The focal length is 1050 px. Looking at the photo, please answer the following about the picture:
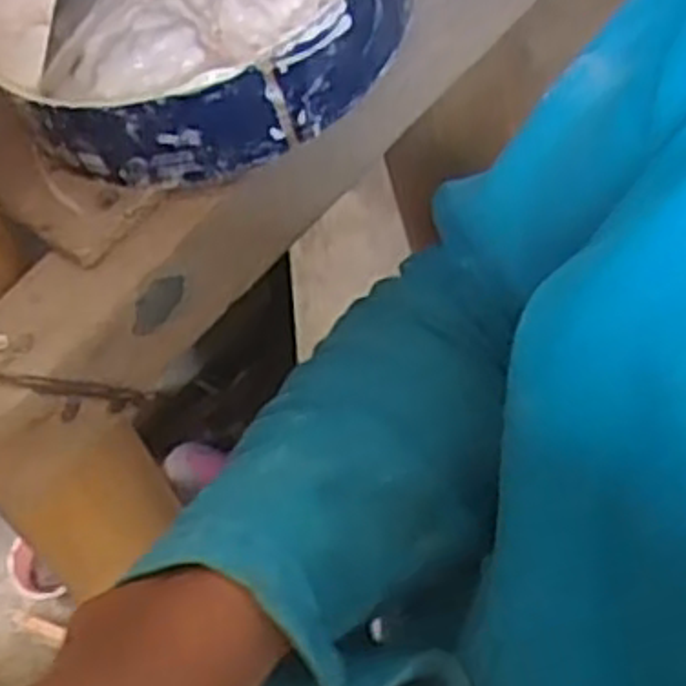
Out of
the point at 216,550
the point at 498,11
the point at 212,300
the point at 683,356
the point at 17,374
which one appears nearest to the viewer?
the point at 683,356

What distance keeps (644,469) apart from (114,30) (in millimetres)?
199

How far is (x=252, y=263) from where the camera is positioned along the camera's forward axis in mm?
359

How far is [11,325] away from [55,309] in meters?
0.01

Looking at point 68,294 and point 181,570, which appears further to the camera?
point 68,294

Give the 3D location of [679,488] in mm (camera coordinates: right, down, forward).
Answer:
(77, 34, 248)

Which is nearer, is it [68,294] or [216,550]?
[216,550]

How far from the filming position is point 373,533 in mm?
315

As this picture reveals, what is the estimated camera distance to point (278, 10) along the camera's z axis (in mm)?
325

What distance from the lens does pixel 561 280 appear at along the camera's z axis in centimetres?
27.5

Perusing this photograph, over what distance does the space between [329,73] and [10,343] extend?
0.13 m

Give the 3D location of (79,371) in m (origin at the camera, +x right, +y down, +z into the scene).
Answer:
(-0.080, 0.009, 0.316)

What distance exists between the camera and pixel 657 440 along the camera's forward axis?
9.91 inches

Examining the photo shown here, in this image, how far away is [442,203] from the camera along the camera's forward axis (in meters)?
0.40

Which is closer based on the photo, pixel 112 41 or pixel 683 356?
pixel 683 356

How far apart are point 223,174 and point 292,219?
0.05 m

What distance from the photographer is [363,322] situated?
0.39 metres

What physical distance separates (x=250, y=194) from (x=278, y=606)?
0.13 meters

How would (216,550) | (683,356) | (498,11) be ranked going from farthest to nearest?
(498,11)
(216,550)
(683,356)

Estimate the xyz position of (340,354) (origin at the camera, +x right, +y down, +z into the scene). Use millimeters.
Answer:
(-1, 4, 379)

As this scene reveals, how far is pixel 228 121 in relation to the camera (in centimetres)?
30.6

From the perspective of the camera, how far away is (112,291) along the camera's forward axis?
1.046ft

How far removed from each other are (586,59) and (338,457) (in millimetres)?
150
